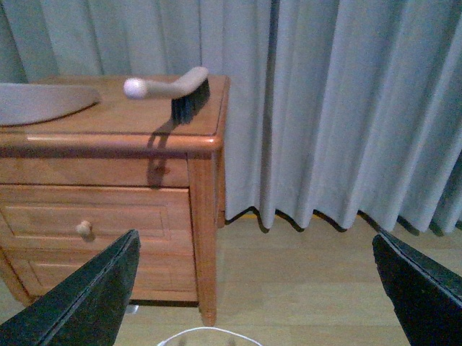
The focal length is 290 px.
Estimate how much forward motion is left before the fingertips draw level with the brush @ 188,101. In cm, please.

37.4 cm

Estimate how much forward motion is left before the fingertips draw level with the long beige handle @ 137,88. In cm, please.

21.5 cm

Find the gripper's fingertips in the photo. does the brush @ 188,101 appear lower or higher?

higher

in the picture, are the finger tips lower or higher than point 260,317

higher

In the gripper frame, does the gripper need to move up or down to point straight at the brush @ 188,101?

down

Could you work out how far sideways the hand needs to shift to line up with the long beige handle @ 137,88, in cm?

left: 10.2 cm

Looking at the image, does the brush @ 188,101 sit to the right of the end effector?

no

